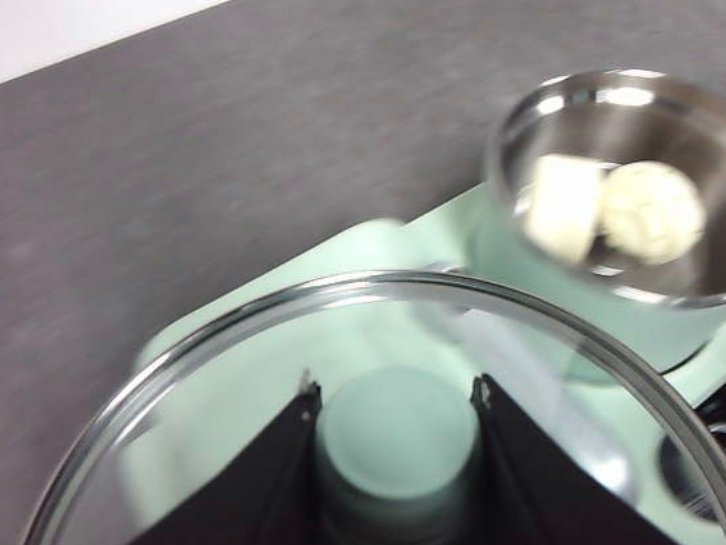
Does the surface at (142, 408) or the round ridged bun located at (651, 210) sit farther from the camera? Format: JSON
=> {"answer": "round ridged bun located at (651, 210)"}
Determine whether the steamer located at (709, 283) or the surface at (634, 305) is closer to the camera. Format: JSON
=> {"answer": "surface at (634, 305)"}
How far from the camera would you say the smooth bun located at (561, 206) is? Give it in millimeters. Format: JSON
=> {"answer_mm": 302}
